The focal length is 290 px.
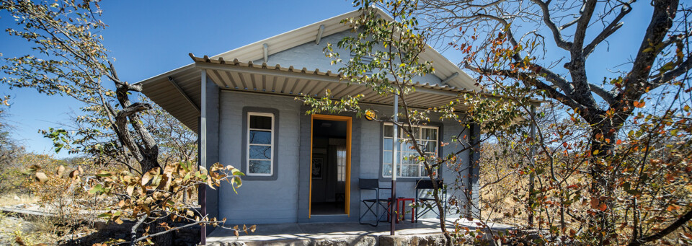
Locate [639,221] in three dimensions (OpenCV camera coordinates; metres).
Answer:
(2.10, 0.70, 2.06)

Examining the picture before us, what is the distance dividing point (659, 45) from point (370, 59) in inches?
215

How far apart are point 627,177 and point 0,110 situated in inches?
599

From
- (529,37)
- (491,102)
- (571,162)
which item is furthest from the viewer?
(529,37)

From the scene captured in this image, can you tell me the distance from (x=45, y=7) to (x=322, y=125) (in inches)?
231

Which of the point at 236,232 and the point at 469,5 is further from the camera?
the point at 469,5

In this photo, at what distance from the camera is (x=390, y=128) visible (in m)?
6.80

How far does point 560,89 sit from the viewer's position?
598cm

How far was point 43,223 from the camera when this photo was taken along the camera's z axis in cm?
700

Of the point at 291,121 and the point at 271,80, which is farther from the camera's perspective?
the point at 291,121

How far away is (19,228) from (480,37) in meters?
10.9

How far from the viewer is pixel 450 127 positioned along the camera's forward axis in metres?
7.05

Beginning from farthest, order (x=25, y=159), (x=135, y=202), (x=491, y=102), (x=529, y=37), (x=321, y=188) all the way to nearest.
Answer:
(x=25, y=159) > (x=321, y=188) > (x=529, y=37) > (x=491, y=102) > (x=135, y=202)

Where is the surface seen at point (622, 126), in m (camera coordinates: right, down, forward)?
(2.13, 0.03, 2.21)

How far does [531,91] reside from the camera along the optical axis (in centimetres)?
304

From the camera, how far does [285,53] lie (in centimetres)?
662

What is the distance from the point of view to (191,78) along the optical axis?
5301 mm

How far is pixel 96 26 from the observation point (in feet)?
18.1

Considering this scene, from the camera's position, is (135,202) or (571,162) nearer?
(135,202)

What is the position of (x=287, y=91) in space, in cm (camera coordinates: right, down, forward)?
(-118, -64, 579)

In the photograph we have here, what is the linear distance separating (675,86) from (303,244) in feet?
15.0

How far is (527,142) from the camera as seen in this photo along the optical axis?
115 inches

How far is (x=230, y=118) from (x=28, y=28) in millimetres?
3665
